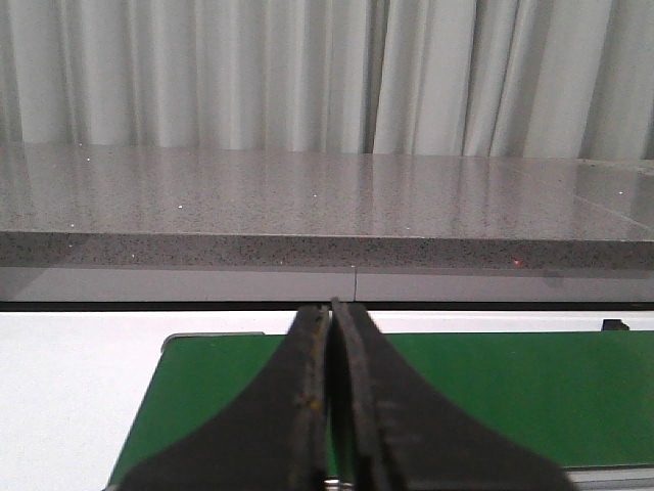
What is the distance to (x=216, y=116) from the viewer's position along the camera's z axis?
45.20 inches

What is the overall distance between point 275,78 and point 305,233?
25.14 inches

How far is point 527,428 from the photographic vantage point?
1.018ft

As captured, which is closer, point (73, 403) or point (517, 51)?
point (73, 403)

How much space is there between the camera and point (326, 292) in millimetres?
608

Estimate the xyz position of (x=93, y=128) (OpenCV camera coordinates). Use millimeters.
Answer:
(-522, -210, 1125)

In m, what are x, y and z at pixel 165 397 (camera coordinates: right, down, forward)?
(-0.106, 0.114, 0.329)

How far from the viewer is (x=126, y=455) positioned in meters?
0.281

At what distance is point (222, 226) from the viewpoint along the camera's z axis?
59.6cm

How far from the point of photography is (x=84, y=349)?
0.507 meters

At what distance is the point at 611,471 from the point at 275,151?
984 mm

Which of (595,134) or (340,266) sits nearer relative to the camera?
(340,266)

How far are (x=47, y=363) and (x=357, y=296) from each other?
333 millimetres

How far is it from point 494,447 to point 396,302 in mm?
564

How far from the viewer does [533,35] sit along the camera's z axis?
1130 mm

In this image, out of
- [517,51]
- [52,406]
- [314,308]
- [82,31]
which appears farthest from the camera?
[517,51]

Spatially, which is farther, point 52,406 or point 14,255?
point 14,255

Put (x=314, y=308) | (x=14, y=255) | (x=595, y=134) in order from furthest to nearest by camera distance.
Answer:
(x=595, y=134), (x=14, y=255), (x=314, y=308)

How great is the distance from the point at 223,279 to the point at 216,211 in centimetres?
11.0

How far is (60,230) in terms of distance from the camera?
0.564 meters

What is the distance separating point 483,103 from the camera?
3.804ft

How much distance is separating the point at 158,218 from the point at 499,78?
85.7cm

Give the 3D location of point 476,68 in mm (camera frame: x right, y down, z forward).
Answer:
(337, -351, 1143)
